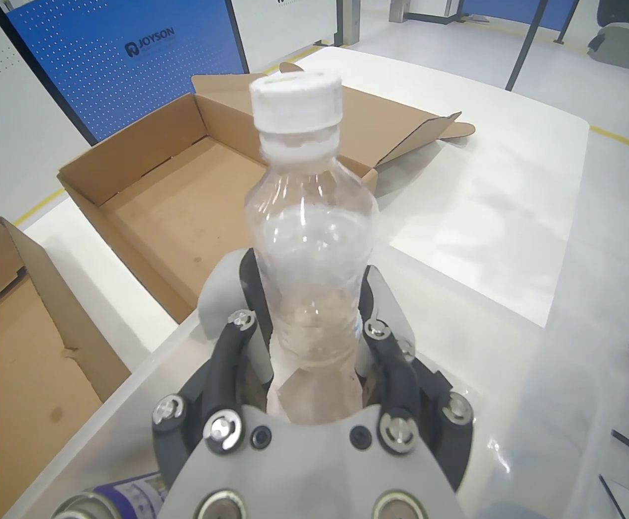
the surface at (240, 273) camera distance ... 11 cm
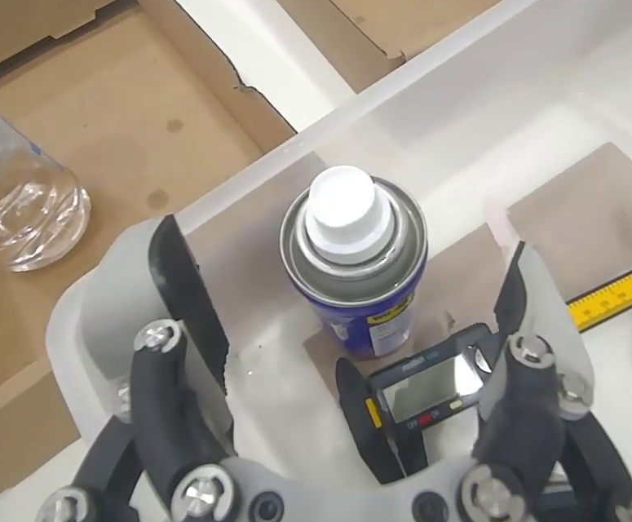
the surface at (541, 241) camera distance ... 20 cm
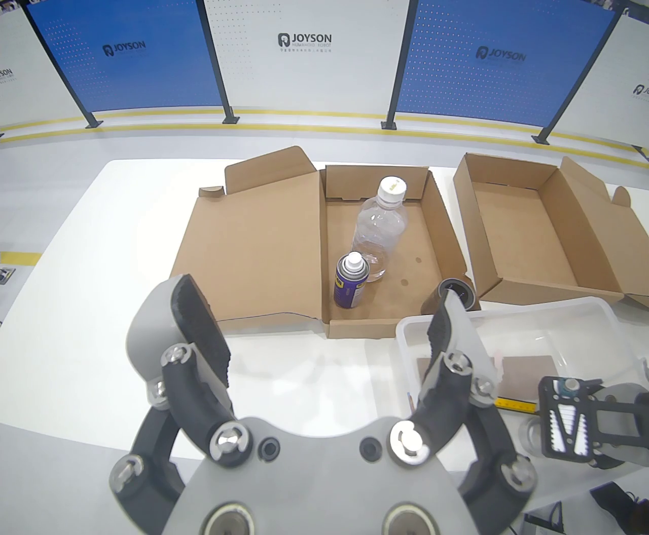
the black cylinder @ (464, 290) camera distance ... 34 cm
